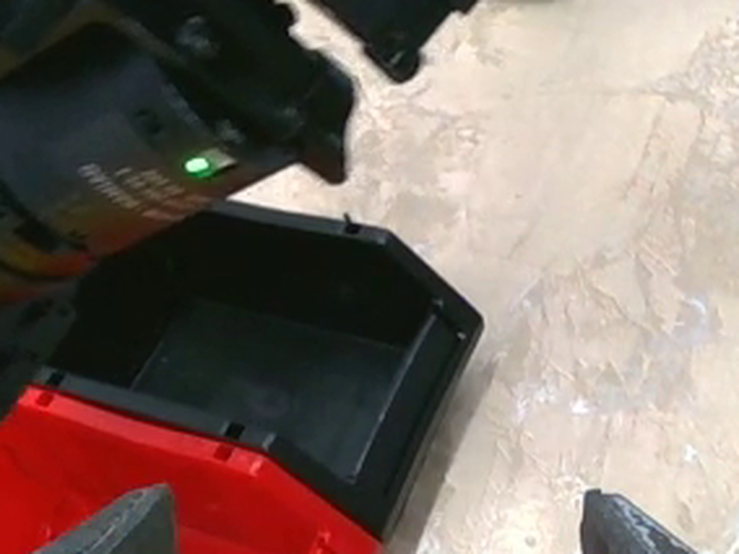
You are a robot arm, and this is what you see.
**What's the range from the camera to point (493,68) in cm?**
63.5 centimetres.

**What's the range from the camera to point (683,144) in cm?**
56.2 centimetres.

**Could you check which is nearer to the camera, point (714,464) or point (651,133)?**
Point (714,464).

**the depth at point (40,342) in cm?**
28.6 centimetres.

